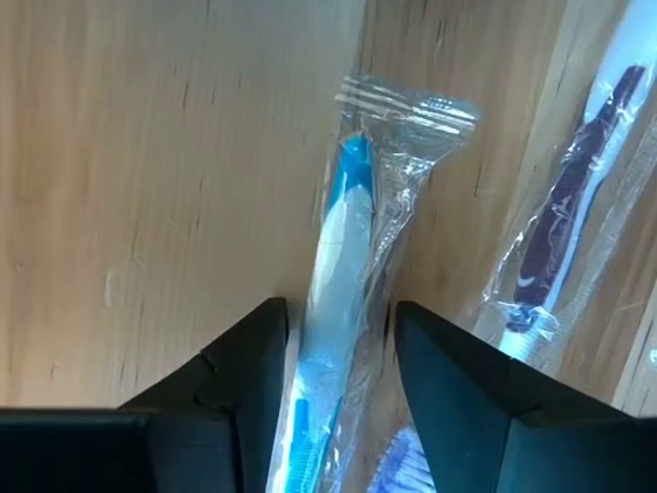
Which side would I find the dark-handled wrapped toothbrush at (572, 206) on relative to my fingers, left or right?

right

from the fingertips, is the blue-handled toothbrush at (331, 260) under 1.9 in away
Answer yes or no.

Yes

